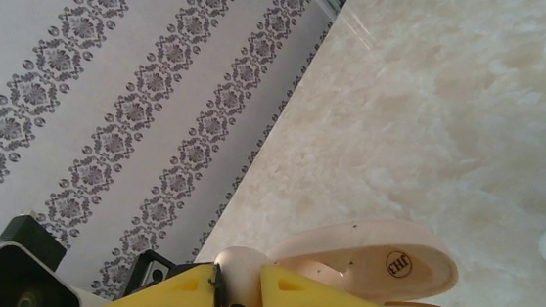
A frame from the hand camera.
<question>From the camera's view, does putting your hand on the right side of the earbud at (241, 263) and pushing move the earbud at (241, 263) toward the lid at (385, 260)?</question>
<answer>no</answer>
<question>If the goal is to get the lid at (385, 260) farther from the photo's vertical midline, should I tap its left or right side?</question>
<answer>left</answer>
